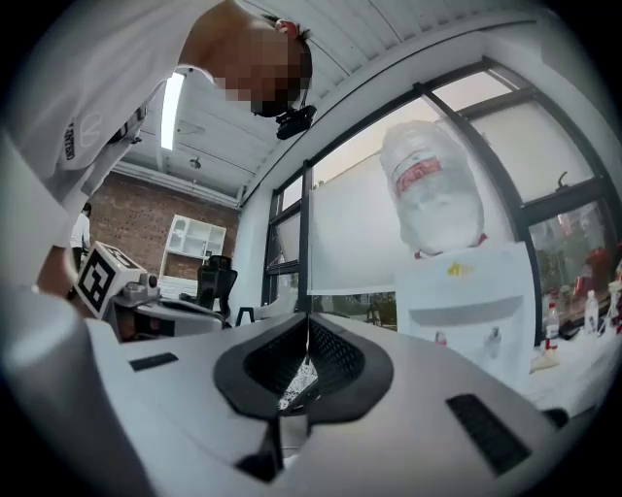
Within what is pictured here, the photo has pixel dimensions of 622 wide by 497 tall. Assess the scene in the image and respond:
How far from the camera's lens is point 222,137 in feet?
5.78

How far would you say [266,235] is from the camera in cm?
237.3

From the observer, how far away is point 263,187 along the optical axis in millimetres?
2552

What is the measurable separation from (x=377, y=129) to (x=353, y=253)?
1.36 metres

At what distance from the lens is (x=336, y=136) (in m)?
1.61

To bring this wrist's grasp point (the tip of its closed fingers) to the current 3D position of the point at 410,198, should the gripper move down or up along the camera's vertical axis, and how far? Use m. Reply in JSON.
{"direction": "up", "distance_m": 0.182}

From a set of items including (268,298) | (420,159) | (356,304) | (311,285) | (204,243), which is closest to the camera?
(420,159)

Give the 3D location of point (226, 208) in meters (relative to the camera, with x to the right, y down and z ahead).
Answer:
(-1.904, -0.798, 2.993)

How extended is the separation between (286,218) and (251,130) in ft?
4.71

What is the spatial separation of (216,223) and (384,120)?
332.0 centimetres

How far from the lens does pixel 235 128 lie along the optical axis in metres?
1.67

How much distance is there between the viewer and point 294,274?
1886mm

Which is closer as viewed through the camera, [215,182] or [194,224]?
[194,224]

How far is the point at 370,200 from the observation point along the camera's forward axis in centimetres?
117.4

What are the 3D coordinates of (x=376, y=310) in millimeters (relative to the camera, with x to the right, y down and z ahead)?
(484, 497, 987)

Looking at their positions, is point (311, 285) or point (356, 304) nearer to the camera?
point (356, 304)

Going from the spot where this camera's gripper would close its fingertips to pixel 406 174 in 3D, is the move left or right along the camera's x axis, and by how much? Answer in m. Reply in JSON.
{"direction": "right", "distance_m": 0.293}

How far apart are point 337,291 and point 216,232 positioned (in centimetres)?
256.2

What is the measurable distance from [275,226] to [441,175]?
2322 millimetres

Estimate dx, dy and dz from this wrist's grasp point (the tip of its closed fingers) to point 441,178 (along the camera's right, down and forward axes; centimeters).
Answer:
(34.6, -22.4, 18.3)

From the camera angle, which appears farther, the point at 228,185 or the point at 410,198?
the point at 228,185

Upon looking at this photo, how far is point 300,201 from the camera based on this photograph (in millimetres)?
1845

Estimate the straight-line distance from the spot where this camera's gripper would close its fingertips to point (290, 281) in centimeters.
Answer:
195.2

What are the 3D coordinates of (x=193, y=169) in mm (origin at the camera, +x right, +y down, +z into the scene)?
(-2333, -1476, 2266)

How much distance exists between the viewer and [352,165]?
4.699ft

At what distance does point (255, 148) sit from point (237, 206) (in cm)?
138.1

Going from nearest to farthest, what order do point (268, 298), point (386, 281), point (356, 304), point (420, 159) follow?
point (420, 159) < point (386, 281) < point (356, 304) < point (268, 298)
